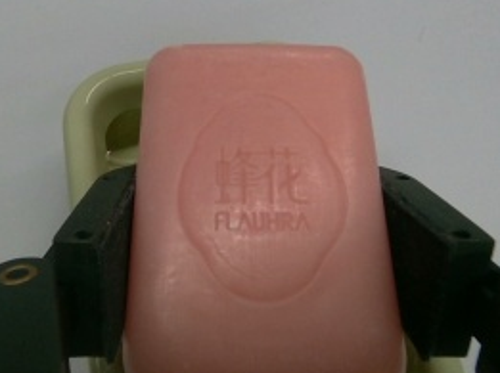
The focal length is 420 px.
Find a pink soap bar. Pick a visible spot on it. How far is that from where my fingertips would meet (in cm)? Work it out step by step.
Where the fingertips would meet: pixel (242, 200), depth ≈ 11.4 cm
Pink soap bar: pixel (265, 322), depth ≈ 7.0 cm
Ahead = object depth - fingertip depth = 7.0 - 11.4 = -4.4 cm
Right of the fingertips ≈ 0.0 cm
Down from the fingertips ≈ 1.8 cm
Total distance = √(ahead² + right² + down²) = √((-4.4)² + 0.0² + 1.8²) = 4.8 cm
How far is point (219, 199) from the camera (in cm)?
7.6
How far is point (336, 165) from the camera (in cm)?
7.8
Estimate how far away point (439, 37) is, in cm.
18.2
